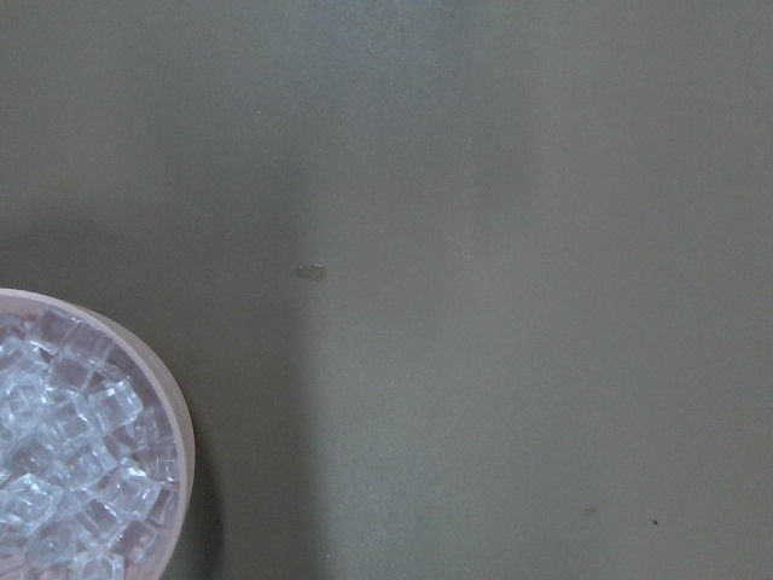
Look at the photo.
width (the ice at <116, 405>): 2.5 centimeters
distance camera to the ice at <116, 405>: 33.0 centimeters
